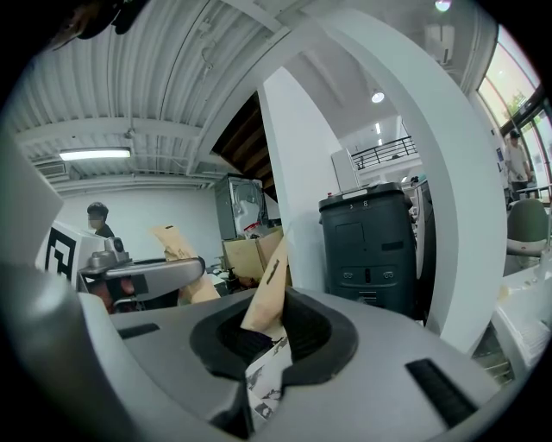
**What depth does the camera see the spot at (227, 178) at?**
1536 millimeters

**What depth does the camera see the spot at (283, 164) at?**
886 millimeters

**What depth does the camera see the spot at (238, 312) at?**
68 millimeters

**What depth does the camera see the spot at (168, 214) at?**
2349 millimeters

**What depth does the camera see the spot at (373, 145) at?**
4188 millimeters

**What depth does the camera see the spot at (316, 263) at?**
999 millimeters

